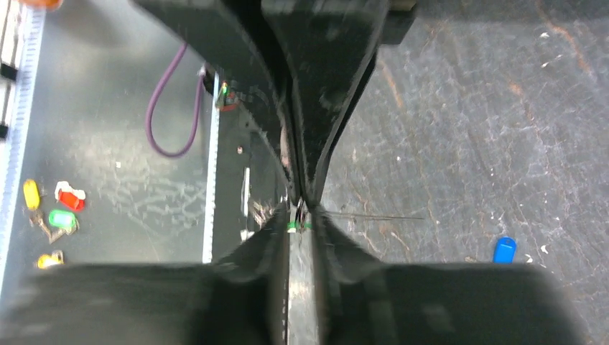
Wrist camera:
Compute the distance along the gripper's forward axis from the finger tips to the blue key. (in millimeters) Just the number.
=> 108
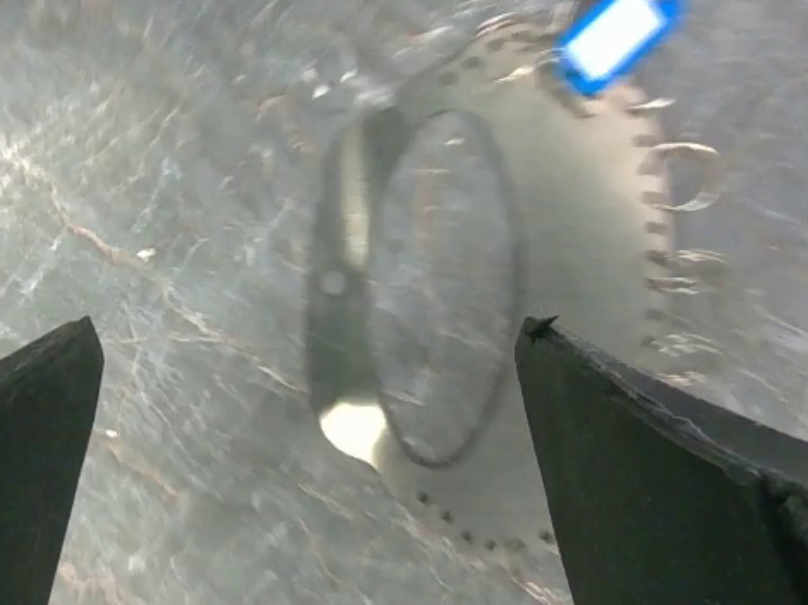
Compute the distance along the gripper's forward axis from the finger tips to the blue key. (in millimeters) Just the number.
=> 120
